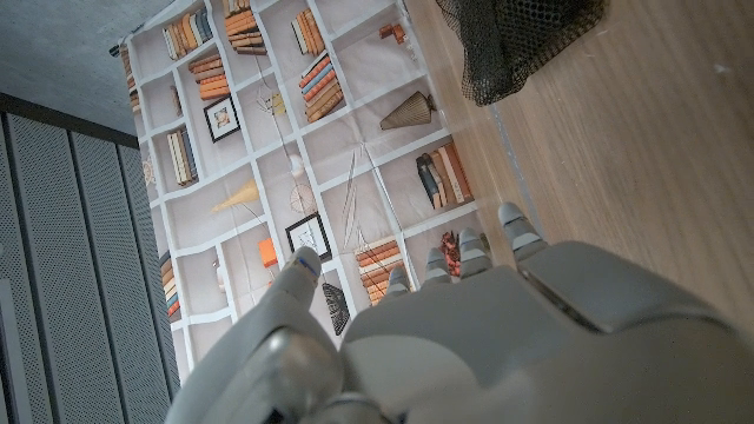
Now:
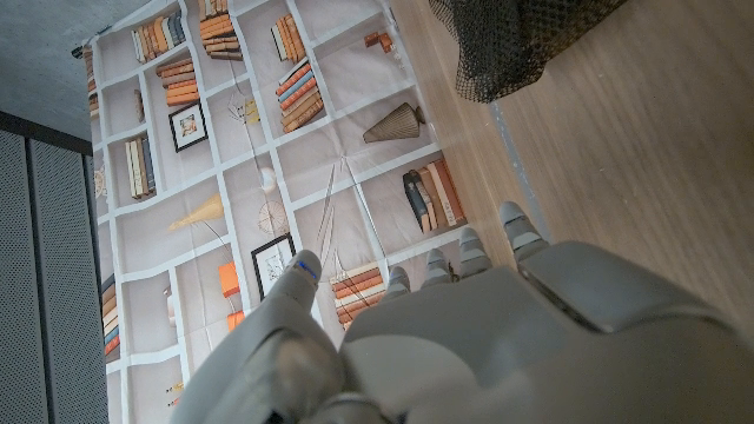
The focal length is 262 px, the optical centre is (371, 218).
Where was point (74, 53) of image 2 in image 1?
[112, 52]
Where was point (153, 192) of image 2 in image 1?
[196, 179]
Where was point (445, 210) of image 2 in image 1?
[454, 189]
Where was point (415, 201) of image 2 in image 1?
[427, 182]
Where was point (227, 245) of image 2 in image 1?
[265, 223]
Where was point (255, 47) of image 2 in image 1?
[277, 42]
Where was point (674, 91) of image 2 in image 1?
[595, 117]
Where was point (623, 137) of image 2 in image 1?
[573, 141]
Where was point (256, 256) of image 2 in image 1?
[289, 232]
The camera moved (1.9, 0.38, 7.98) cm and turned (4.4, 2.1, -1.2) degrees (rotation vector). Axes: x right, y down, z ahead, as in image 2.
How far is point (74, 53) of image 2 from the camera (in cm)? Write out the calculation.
Same point in image 1: (112, 52)
Lens distortion: small, but non-square pixels can throw off triangulation
Depth ≈ 81.9 cm
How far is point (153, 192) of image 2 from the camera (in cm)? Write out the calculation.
Same point in image 1: (196, 179)
Lens distortion: small
Without the rotation = (196, 179) rotated by (-4.4, -2.1, 1.2) degrees = (184, 195)
Parallax in x = 184 - 153 = 31 px
Pixels from centre = 184 - 371 = -187 px
Depth = (focal length * move right - pixels from centre * move ahead) / parallax = (262 * 1.9 - (-187) * 7.98) / 31 = (497.8 - (-1492.26)) / 31 = 1990.06 / 31 = 64.2 cm
